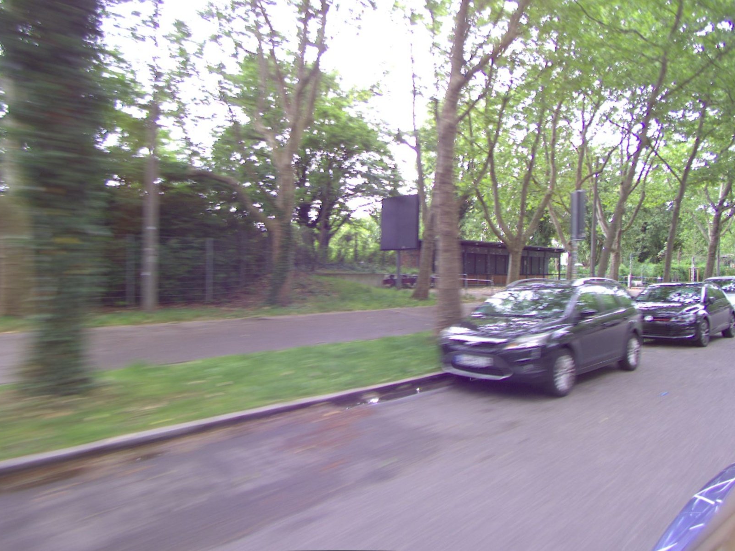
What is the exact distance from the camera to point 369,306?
632 inches

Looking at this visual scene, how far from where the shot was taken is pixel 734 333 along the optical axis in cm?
1248

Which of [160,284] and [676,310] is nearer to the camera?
[676,310]

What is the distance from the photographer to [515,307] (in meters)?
8.28

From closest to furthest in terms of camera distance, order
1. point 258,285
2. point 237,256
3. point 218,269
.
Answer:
point 218,269, point 237,256, point 258,285

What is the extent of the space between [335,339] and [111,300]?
7927 millimetres

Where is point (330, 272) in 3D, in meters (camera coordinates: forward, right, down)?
(24.13, -1.99, -0.13)

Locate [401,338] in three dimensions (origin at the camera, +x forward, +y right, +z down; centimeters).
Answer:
(974, 70, 128)

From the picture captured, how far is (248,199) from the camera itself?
14.8 meters

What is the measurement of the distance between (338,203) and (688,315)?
865 inches

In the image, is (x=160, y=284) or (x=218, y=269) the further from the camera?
(x=218, y=269)

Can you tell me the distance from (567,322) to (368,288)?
15028mm

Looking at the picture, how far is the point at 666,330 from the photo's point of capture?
10.8m

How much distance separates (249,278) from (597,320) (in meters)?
14.4

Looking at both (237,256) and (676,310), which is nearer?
(676,310)

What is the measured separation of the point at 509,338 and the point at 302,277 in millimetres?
15980

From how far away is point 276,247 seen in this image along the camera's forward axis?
14986mm

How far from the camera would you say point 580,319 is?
666 centimetres

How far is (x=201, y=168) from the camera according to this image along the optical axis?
14.9m

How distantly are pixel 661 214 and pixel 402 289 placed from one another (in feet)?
201

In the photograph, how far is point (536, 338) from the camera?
5.98 m

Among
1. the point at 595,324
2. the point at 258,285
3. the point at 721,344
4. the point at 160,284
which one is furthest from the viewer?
the point at 258,285

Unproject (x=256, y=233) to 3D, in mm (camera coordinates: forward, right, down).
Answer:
(18642, -4635, -1687)
